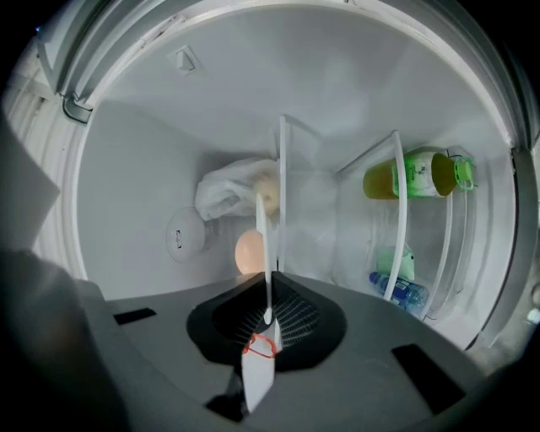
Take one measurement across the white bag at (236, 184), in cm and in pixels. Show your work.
Real size: about 12.3 cm
Opposite edges: (234, 163), (239, 215)
Size in the image = sqrt((239 - 234)^2 + (215 - 163)^2) = 52 px
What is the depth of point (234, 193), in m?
0.28
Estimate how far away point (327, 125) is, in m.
0.17
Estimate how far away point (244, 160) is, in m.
0.27
